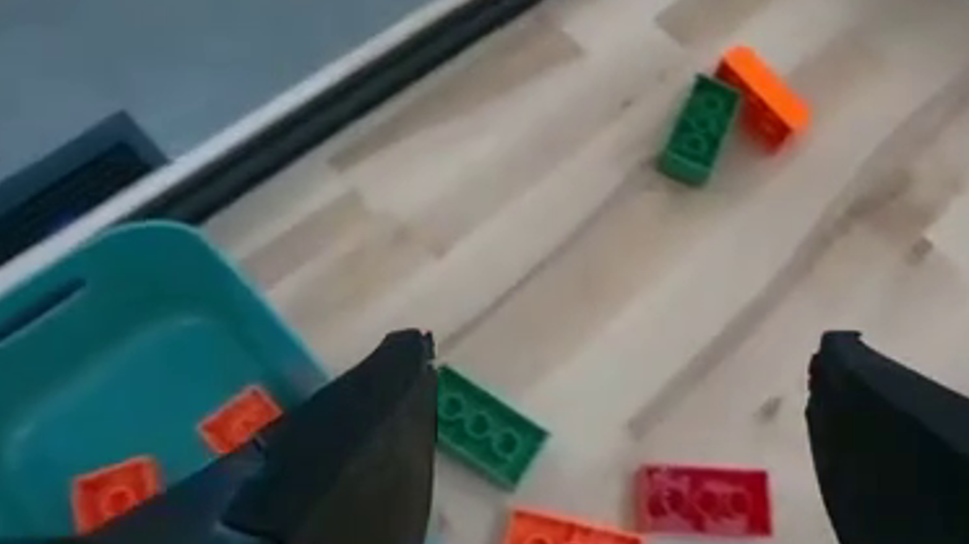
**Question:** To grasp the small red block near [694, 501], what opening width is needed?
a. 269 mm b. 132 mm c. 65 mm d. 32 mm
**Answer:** d. 32 mm

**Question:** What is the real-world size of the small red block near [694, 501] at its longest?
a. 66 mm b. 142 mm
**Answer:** a. 66 mm

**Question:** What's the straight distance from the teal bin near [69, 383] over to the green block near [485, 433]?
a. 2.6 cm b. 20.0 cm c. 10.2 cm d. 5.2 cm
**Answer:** b. 20.0 cm

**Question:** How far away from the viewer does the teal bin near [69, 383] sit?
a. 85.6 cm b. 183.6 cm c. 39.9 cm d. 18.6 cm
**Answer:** c. 39.9 cm

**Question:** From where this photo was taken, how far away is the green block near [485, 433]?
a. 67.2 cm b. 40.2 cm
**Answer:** b. 40.2 cm

